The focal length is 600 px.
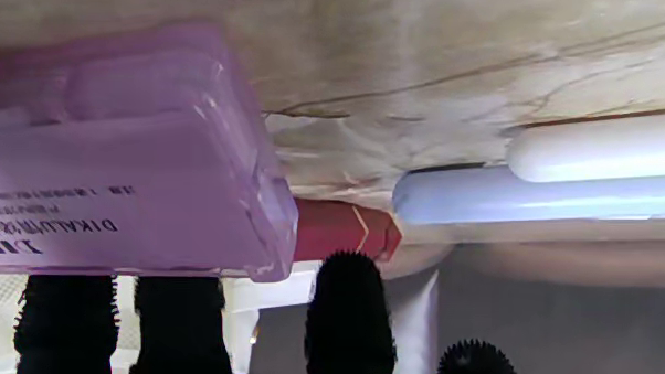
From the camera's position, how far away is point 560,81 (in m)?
0.106

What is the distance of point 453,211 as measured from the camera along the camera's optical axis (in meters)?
0.167

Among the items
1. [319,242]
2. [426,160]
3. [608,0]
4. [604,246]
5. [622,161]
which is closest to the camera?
[608,0]

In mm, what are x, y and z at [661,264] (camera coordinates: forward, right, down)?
(476, 226, 56)

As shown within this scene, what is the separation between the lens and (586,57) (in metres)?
0.096

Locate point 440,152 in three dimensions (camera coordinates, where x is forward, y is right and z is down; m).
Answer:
(0.155, 0.025, -0.008)

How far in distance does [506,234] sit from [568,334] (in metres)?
0.113

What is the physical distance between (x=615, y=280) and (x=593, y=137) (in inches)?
15.44

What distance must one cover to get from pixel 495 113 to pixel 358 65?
41 mm

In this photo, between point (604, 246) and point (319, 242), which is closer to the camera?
point (319, 242)

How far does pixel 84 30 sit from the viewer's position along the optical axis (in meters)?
0.078

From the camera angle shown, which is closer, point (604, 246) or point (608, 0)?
point (608, 0)

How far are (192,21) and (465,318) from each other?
46.1 cm

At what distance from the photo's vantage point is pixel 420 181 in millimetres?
169

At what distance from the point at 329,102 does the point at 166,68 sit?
42 millimetres

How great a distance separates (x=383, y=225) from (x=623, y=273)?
300 millimetres

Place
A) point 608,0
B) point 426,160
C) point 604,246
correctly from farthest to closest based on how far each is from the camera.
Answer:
point 604,246 > point 426,160 > point 608,0

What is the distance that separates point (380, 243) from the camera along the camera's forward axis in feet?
0.818

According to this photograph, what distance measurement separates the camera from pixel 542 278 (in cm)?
49.6

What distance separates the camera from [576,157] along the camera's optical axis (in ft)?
0.423

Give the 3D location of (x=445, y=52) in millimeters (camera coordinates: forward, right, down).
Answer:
(91, 15, -19)

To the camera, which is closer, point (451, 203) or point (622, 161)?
point (622, 161)

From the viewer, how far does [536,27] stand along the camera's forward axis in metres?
0.084
